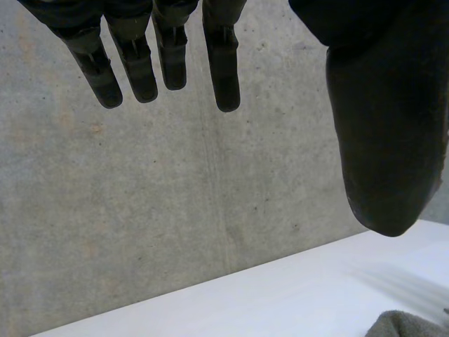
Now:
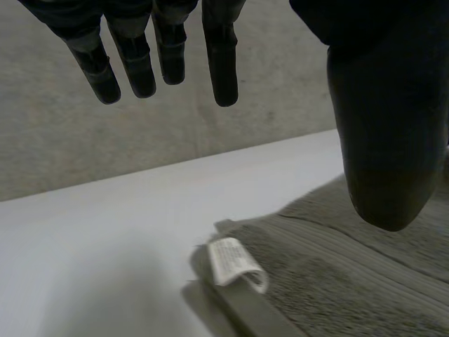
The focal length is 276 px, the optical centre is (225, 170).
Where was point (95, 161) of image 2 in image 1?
[134, 285]
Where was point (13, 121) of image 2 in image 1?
[71, 258]
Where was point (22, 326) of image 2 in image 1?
out of view
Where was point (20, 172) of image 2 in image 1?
[72, 300]
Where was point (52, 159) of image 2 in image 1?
[98, 286]
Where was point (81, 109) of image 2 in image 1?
[125, 242]
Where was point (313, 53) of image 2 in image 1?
[334, 165]
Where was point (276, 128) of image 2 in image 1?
[302, 239]
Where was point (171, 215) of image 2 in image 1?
out of view
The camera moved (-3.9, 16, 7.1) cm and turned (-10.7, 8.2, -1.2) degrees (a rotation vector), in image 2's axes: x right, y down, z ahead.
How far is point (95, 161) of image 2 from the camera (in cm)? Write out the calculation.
Match in image 1: (134, 285)
Lens distortion: small
Corrected for the turn = (134, 285) rotated by (10.7, -8.2, 1.2) degrees = (93, 231)
Shift in y = 231 - 161 = 70 px
Pixels from centre = 231 - 170 = 61 px
Depth = (focal length · move down - pixels from centre · move ahead) / shift = (276 · 16 - 61 · 7.1) / 70 = (4416 - 433.1) / 70 = 3982.9 / 70 = 56.9 cm
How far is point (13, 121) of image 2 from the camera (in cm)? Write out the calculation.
Match in image 1: (71, 258)
Lens distortion: small
Corrected for the turn = (71, 258) rotated by (10.7, -8.2, 1.2) degrees = (21, 206)
Shift in y = 206 - 121 = 85 px
Pixels from centre = 206 - 170 = 36 px
Depth = (focal length · move down - pixels from centre · move ahead) / shift = (276 · 16 - 36 · 7.1) / 85 = (4416 - 255.6) / 85 = 4160.4 / 85 = 48.9 cm
